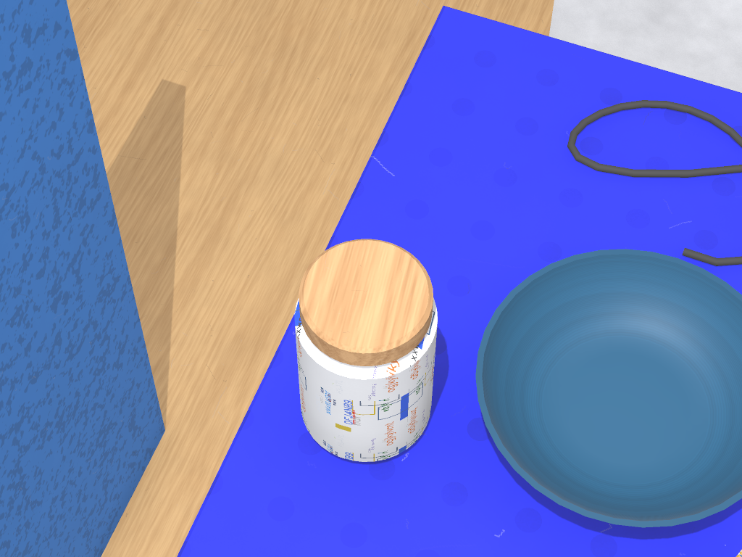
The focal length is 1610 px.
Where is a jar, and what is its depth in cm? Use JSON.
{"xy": [366, 349], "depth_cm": 66.8}
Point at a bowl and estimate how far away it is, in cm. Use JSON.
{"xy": [619, 386], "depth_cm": 77.3}
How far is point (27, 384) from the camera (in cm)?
120.6
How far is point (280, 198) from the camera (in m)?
1.735
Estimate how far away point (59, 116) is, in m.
1.108
